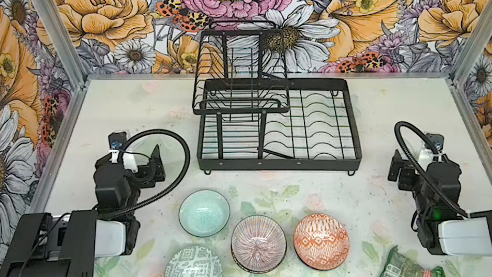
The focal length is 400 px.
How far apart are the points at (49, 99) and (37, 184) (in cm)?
23.4
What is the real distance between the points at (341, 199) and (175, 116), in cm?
51.2
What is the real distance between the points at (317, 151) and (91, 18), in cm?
72.5
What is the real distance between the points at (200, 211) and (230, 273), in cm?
15.3
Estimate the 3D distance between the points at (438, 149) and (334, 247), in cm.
30.1
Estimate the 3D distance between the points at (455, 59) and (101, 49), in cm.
108.9
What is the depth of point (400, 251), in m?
0.89
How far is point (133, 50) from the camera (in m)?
1.20
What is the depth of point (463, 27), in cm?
115.0
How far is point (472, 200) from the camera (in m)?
0.74
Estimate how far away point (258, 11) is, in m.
1.10
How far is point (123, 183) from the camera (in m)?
0.73
